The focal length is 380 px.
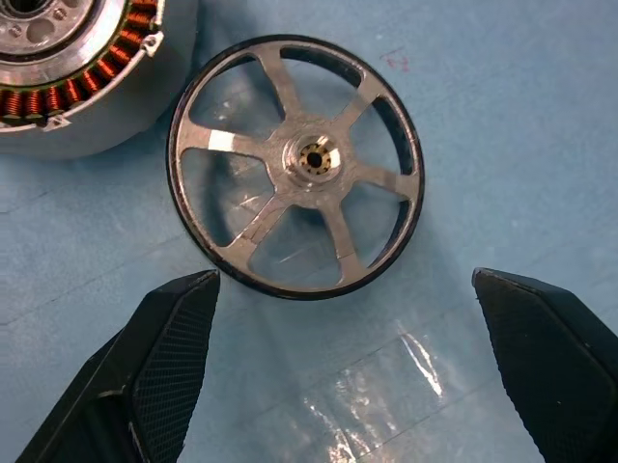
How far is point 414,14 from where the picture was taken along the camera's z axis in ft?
0.553

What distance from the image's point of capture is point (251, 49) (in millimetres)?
123

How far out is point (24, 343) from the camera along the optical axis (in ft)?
0.456

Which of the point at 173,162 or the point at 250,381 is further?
the point at 250,381

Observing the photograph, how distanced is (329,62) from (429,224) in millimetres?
79

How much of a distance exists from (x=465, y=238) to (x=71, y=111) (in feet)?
0.511

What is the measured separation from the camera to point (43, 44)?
0.114 meters

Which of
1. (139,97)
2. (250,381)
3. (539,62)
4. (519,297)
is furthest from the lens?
(539,62)

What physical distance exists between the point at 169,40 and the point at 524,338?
0.403ft

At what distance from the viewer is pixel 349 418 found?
0.156 m

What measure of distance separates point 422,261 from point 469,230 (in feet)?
0.092

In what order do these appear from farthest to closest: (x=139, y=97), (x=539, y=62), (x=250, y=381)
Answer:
1. (x=539, y=62)
2. (x=250, y=381)
3. (x=139, y=97)

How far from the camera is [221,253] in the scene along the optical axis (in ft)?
0.391

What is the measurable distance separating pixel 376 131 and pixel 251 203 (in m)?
0.063

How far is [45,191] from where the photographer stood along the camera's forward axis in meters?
0.139

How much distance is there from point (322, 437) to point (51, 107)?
6.00 inches

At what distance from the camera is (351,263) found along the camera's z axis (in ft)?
0.409

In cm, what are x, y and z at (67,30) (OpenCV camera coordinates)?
(-7.3, -6.2, 11.5)

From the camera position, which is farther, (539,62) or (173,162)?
(539,62)

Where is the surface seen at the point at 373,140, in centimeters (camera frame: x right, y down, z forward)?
(2.9, -4.0, 16.3)

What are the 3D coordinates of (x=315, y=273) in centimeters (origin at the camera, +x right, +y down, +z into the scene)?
(0.4, 1.6, 15.4)

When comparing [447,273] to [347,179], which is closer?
[347,179]

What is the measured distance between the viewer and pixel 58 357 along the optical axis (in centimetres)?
14.0
